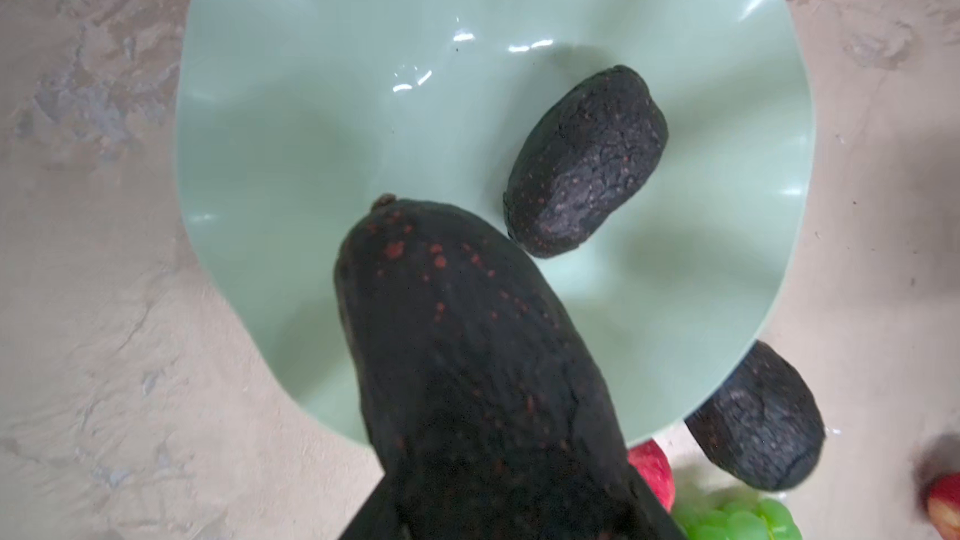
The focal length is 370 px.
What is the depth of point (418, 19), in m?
0.157
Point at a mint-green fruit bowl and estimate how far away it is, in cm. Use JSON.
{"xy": [378, 70], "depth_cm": 15.9}
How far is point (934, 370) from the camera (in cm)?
24.4
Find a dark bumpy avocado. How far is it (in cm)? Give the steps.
Pixel: (593, 147)
Opposite edges: (540, 119), (621, 204)
Size in the image = √((621 − 540)² + (204 − 119)²) = 117 px
Physical size ≈ 4.9 cm
Distance = focal length × physical size / size in the image = 370 × 4.9 / 117 = 15.5 cm
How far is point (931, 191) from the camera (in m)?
0.233
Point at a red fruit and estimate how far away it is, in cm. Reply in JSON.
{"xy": [649, 460], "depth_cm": 16.9}
